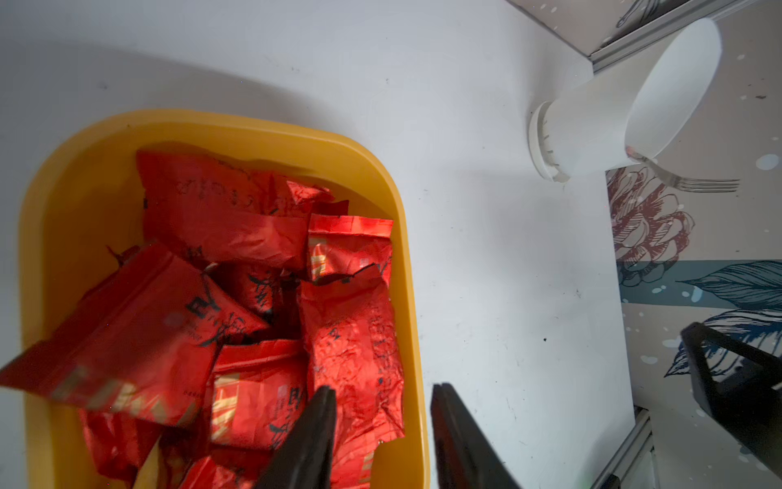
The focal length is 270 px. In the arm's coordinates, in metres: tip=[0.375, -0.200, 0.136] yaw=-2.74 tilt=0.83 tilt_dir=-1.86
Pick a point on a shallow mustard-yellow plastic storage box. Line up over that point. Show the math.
Shallow mustard-yellow plastic storage box: at (85, 192)
Going straight down, the gripper lands at: (324, 356)
Error right in the image ≈ -0.096 m
Error up in the image ≈ 0.069 m
Image right, in the arm's axes = (cos(yaw), sin(yaw)) = (cos(-2.74), sin(-2.74)) = (-0.920, -0.391)
Image up, in the arm's axes = (-sin(yaw), cos(yaw)) = (0.391, -0.920)
Move = error right * image right + error up * image up = -0.096 * (-0.920, -0.391) + 0.069 * (0.391, -0.920) = (0.115, -0.026) m
New position = tip + move = (0.375, -0.200) + (0.115, -0.026) = (0.490, -0.226) m
Distance to move = sqrt(0.115^2 + (-0.026)^2) = 0.118 m
Already lined up (within 0.02 m)? 0.118 >= 0.02, so no
